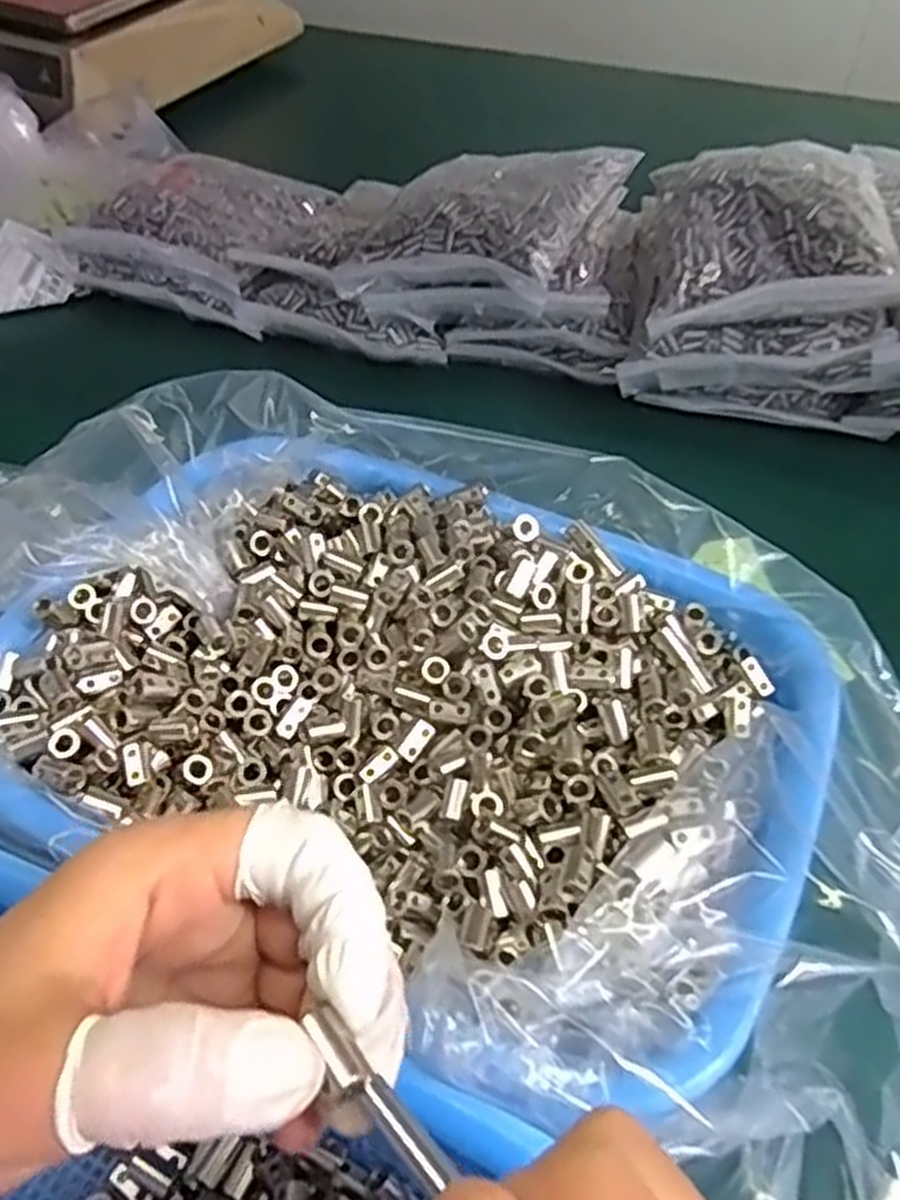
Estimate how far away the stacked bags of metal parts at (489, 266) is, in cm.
56.7
